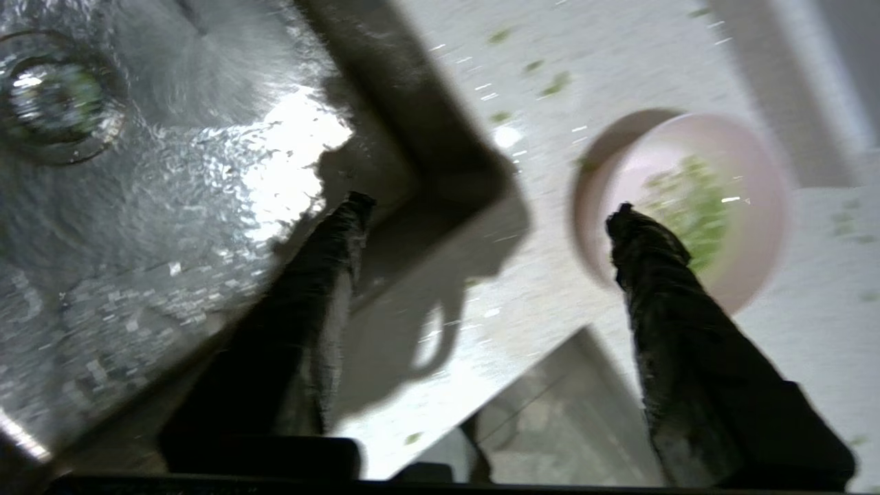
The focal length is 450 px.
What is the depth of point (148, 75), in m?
0.417
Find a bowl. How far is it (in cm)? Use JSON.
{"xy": [740, 153], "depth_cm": 27.4}
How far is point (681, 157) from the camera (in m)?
0.296
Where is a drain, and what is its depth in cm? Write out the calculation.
Position in the image: (62, 91)
Opposite edges: (61, 36), (61, 163)
Apparent size = 163 − 36 = 127 px
True size ≈ 11.4 cm
Depth = focal length × true size / apparent size = 450 × 11.4 / 127 = 40.4 cm
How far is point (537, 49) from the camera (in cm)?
27.3
